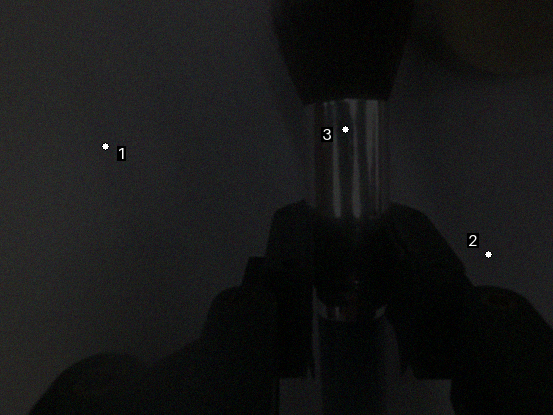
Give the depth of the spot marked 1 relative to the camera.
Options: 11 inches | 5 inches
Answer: 5 inches
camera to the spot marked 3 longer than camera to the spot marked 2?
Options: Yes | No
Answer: No
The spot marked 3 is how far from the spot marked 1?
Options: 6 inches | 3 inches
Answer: 3 inches
